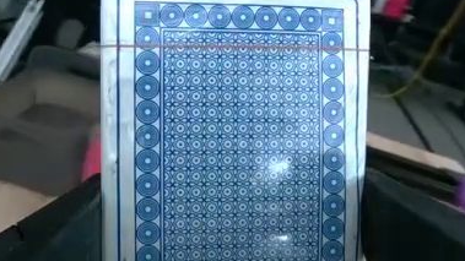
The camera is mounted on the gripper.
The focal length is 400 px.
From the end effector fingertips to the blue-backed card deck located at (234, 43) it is 4 cm.
